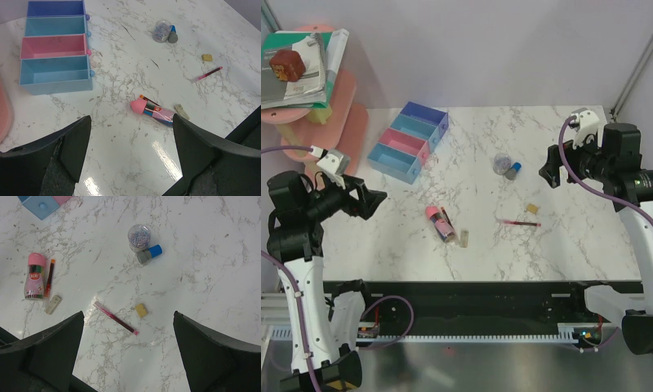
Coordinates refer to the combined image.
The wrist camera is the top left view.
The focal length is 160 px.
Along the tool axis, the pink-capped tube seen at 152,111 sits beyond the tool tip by 6 inches.
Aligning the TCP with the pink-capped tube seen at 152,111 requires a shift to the right.
